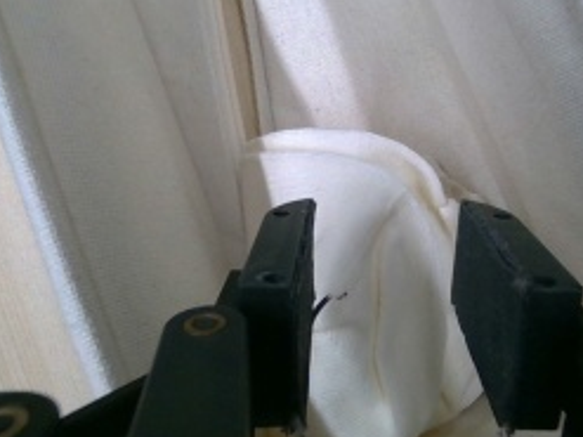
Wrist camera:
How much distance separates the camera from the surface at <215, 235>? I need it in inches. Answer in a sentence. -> The surface at <215, 235> appears at a camera distance of 7.0 inches.
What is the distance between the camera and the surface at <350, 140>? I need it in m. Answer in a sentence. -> The camera sees the surface at <350, 140> at a depth of 0.128 meters.
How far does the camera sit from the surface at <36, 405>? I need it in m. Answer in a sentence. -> The camera is separated from the surface at <36, 405> by 0.060 meters.
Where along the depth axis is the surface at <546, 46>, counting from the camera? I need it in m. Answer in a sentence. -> The z-distance from the camera to the surface at <546, 46> is 0.095 meters.
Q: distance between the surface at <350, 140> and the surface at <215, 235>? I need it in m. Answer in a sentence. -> Measured in 3D, the distance from the surface at <350, 140> to the surface at <215, 235> is 0.069 meters.
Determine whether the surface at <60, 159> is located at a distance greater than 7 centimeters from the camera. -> Yep.
